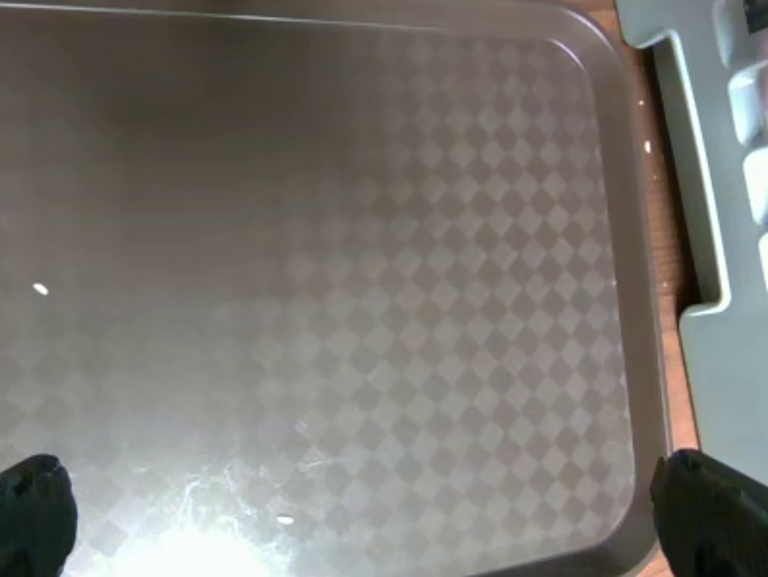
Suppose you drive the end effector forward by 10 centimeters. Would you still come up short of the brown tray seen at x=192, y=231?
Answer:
Yes
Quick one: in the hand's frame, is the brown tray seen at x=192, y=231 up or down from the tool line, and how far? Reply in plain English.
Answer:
In gripper coordinates, the vertical correction needed to align with the brown tray seen at x=192, y=231 is 3.6 centimeters down.
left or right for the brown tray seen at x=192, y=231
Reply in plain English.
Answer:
In this image, the brown tray seen at x=192, y=231 sits on the gripper's left.
